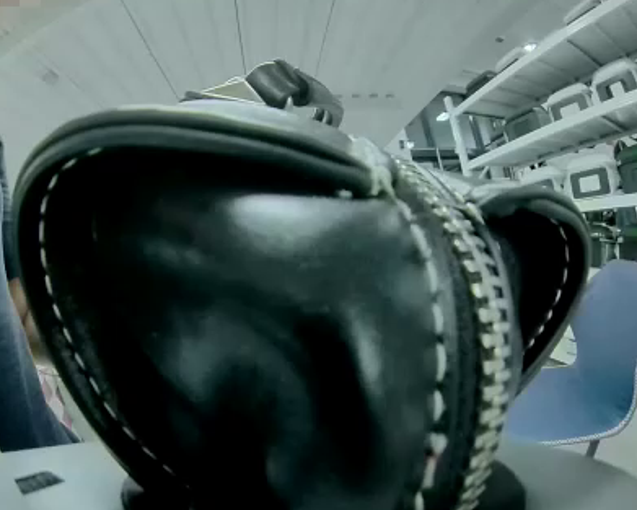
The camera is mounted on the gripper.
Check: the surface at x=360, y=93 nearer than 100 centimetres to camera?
No
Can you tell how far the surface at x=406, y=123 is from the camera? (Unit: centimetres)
The surface at x=406, y=123 sits about 366 centimetres away.
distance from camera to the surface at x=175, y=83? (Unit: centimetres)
211 centimetres or so.
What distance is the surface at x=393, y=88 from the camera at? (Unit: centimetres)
Roughly 288 centimetres from the viewpoint.
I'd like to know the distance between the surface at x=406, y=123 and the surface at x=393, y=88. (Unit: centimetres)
~89 centimetres
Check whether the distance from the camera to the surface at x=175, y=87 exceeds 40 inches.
Yes
